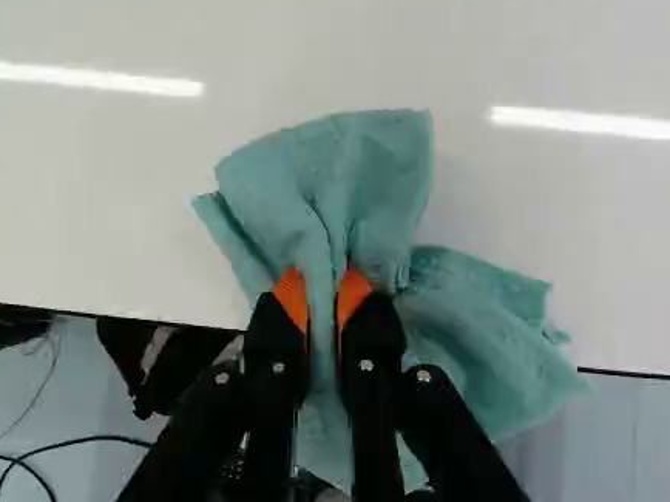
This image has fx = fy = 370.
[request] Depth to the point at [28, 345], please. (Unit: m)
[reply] 1.01
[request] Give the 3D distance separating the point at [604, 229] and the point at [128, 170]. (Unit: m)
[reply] 0.28
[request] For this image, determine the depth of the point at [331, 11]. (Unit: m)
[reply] 0.22
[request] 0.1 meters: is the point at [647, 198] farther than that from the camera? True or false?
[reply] true
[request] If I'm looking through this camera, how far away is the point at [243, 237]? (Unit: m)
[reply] 0.17
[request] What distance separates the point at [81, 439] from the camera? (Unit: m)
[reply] 0.99
